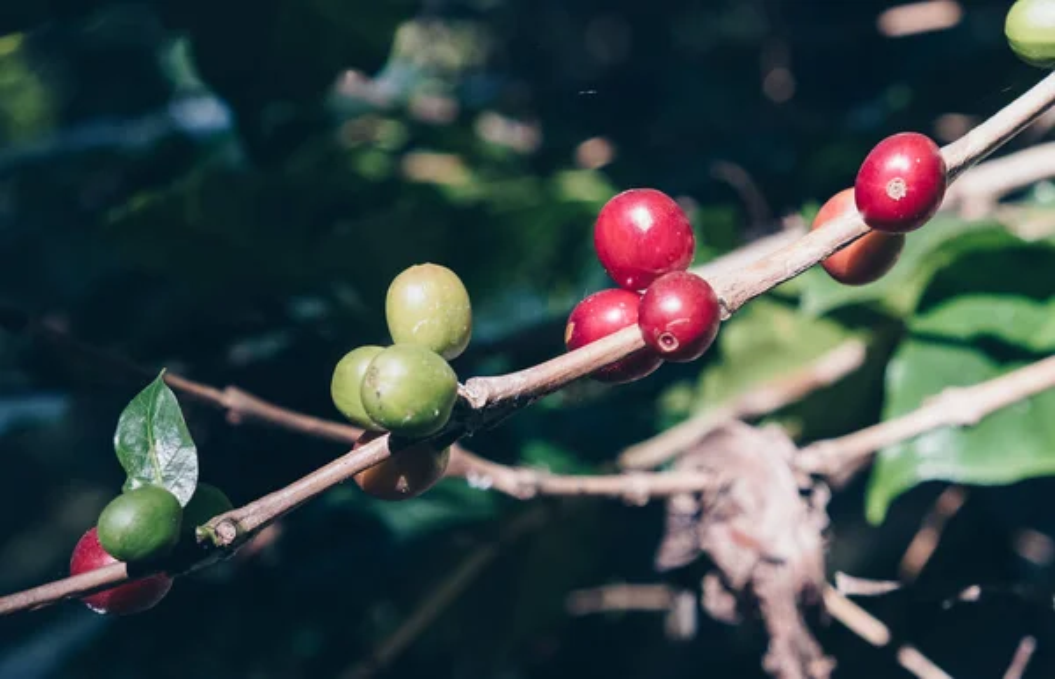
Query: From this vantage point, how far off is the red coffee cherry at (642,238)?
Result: Its depth is about 19.7 cm.
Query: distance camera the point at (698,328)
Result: Somewhere near 18.2 cm.
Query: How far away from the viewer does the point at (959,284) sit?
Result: About 27.7 cm.
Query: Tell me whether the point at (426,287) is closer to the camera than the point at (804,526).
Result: Yes
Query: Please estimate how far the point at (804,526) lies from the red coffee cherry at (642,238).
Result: Best guess: 8.4 cm.
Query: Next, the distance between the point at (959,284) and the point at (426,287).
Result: It comes to 13.2 cm.
